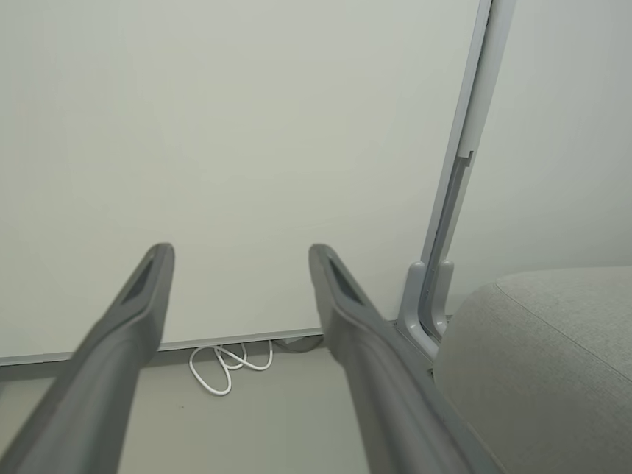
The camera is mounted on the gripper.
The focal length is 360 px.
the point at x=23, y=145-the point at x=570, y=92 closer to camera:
the point at x=23, y=145
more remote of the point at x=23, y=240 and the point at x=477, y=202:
the point at x=477, y=202
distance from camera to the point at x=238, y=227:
28.4 inches
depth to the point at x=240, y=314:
31.7 inches
